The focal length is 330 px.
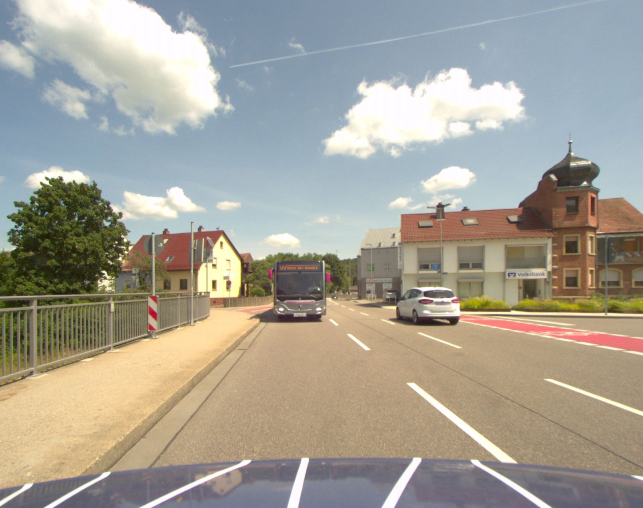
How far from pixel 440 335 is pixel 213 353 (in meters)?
7.77

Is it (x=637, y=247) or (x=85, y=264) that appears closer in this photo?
(x=85, y=264)

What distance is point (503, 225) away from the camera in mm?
31508

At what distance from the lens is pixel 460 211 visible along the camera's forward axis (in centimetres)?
3522

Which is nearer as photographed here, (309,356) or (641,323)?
(309,356)

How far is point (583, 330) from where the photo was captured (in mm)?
12441

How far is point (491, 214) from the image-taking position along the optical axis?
111 ft

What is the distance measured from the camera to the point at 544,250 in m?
29.8

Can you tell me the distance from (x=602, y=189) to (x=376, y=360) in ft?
107

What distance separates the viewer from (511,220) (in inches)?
1259

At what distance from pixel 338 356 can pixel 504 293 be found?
26913mm

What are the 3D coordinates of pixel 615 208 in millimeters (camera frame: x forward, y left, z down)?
(33971, -28161, -4121)

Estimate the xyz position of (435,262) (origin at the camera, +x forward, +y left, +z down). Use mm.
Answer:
(31086, -10404, 944)

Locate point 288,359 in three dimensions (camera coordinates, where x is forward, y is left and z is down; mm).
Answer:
(7716, 805, 2545)

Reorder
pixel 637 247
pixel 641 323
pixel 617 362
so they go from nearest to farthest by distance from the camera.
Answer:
pixel 617 362 < pixel 641 323 < pixel 637 247

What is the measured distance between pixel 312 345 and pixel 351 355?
1847 mm

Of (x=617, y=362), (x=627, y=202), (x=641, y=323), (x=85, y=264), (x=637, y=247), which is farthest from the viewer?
(x=627, y=202)

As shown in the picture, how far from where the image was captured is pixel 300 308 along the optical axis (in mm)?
15538

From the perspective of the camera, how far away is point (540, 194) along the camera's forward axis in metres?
32.4

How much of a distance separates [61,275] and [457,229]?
34057 millimetres

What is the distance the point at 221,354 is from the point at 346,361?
304cm

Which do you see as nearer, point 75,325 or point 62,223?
point 75,325

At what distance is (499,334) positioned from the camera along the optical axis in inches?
454
